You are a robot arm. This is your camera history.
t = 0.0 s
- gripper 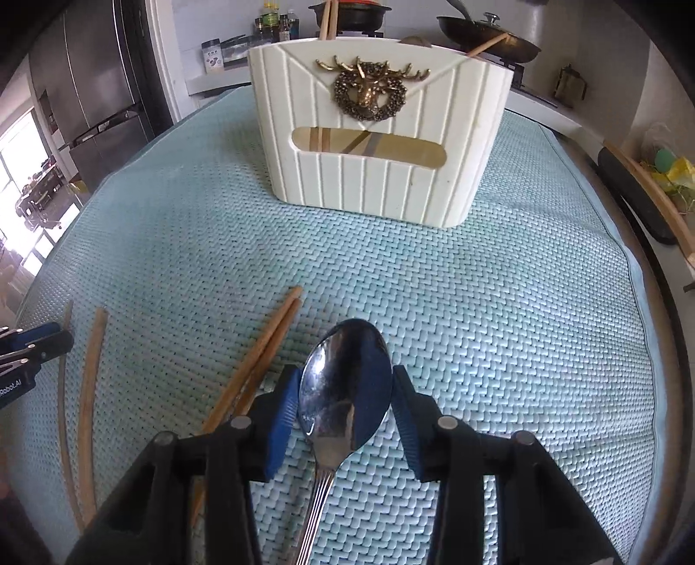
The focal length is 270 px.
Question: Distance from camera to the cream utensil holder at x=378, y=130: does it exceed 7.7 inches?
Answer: No

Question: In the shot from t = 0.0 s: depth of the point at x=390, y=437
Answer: Approx. 4.5 inches

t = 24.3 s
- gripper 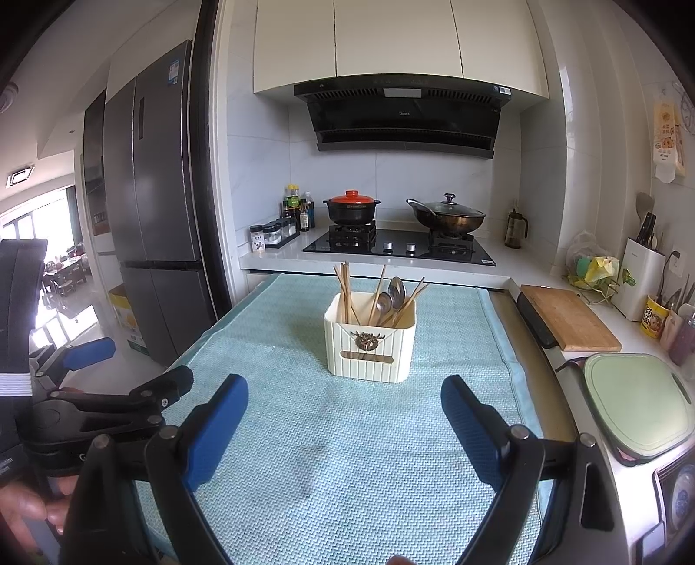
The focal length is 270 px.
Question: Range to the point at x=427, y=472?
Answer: Approx. 12.5 inches

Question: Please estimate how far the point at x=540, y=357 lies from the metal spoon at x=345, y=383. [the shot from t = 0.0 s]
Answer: Approx. 4.9 inches

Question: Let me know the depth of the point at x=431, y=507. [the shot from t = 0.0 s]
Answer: Approx. 3.7 inches

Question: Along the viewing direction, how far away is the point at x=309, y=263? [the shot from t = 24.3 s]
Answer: Approx. 37.7 inches

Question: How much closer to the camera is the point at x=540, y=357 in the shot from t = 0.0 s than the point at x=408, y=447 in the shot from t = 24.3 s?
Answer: 9.1 inches

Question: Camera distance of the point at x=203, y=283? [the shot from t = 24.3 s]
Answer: Approx. 41.9 inches

